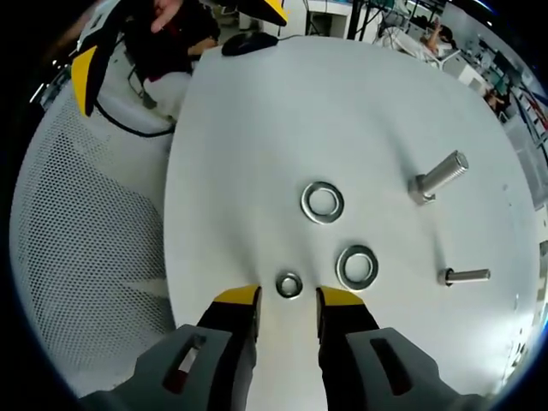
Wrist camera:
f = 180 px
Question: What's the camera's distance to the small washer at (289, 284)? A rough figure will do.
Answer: Around 12 cm.

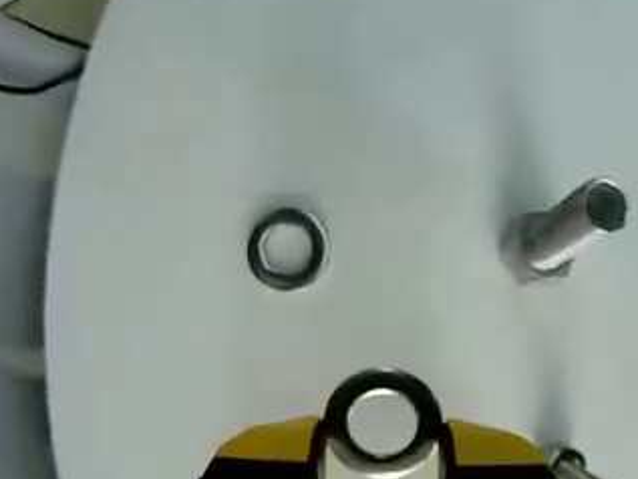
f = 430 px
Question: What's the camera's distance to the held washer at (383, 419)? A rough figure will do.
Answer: Around 16 cm.

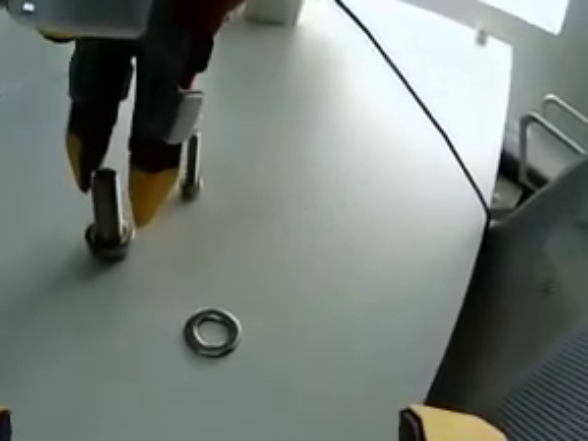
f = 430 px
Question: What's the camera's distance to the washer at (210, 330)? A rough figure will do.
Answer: Around 26 cm.

